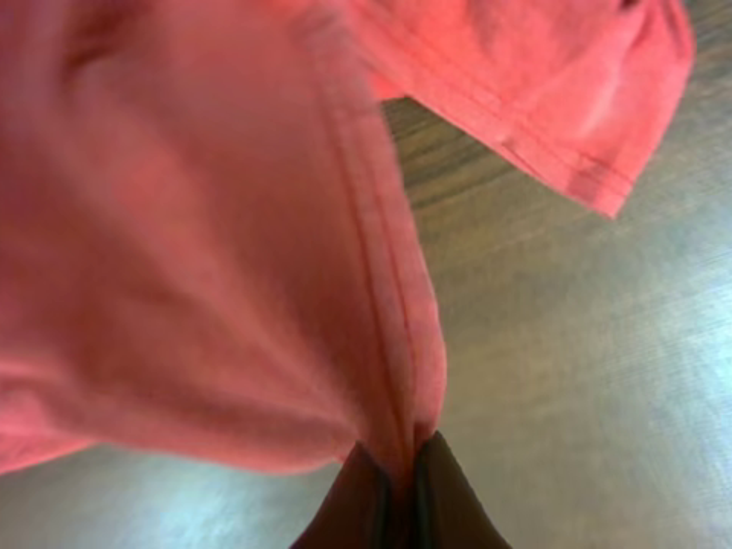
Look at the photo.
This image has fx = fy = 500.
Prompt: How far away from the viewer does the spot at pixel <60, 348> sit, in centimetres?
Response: 25.1 centimetres

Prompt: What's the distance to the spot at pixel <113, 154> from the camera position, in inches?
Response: 8.5 inches

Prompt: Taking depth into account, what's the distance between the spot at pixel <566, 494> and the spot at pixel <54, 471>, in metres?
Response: 0.284 metres

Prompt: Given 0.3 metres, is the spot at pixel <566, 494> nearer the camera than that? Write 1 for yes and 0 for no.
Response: 1

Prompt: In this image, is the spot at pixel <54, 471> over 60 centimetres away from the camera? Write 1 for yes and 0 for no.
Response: 0

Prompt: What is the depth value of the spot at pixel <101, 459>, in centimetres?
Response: 28.7 centimetres

